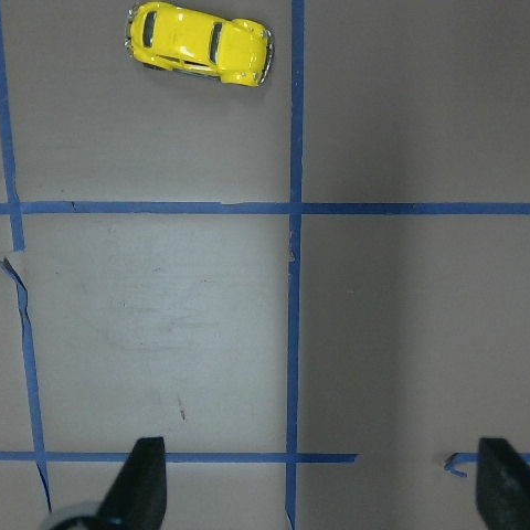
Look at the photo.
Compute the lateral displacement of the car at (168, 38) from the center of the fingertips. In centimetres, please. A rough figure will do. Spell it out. left by ten centimetres
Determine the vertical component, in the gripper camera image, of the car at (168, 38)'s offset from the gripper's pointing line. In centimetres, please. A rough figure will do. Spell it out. up by twenty-one centimetres
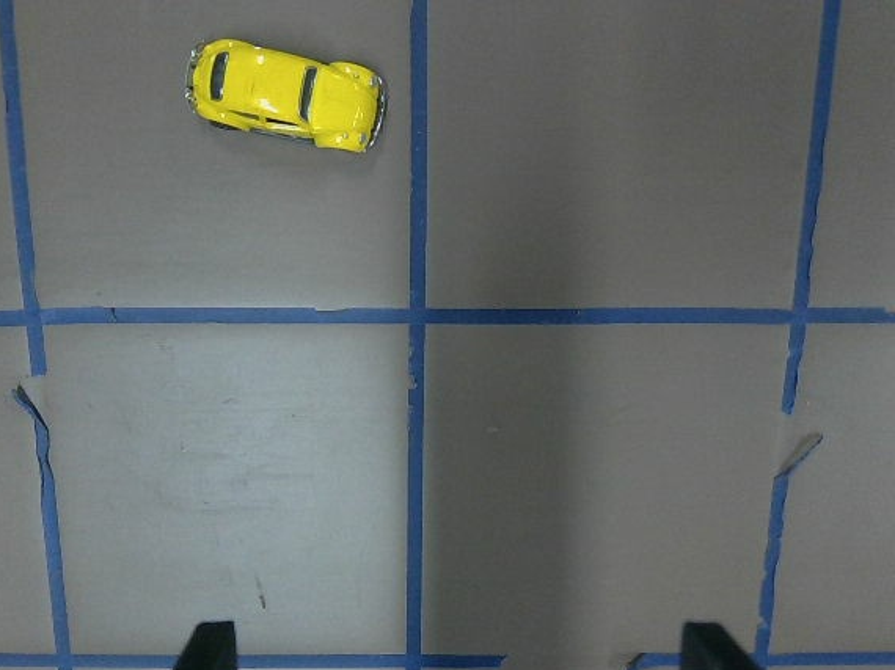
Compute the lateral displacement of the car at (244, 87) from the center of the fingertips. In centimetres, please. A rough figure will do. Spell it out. left by ten centimetres
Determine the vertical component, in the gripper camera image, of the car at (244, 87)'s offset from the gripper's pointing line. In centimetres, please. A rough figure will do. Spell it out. up by nineteen centimetres
